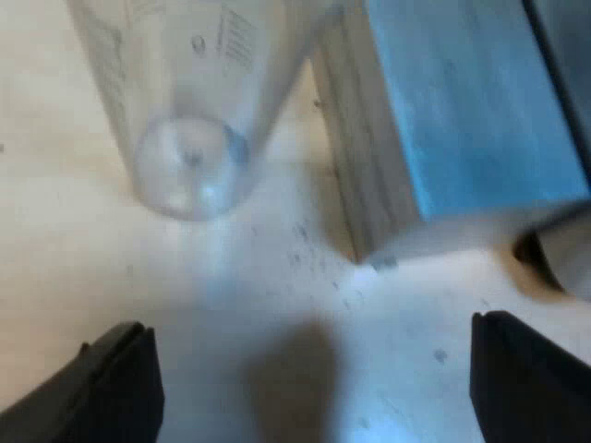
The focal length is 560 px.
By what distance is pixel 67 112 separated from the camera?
0.594ft

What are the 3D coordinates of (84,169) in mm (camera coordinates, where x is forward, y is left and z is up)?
(177, 68, 21)

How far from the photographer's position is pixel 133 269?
17.1 centimetres

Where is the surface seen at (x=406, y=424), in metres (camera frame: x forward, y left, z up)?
(0.174, -0.032, -0.058)

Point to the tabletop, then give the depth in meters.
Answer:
[83,268], 0.168 meters

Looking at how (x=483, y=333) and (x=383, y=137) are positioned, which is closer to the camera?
(x=483, y=333)

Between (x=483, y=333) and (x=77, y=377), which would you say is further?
(x=483, y=333)

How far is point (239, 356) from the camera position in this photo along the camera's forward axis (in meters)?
0.170

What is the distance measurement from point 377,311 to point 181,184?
0.076 meters

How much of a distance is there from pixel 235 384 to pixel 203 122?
0.285 ft

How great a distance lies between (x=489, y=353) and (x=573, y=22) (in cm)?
11.2

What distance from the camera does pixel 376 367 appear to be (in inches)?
6.98

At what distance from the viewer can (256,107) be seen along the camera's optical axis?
0.643 ft

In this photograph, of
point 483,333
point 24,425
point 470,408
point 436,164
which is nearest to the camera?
point 24,425

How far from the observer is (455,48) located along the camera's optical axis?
0.516 ft

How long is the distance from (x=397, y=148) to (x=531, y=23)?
2.51 inches

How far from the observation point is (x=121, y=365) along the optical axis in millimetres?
96

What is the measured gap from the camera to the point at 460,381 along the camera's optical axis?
0.182 metres

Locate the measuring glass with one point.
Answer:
(185, 120)

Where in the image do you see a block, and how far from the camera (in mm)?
(472,102), 153 mm
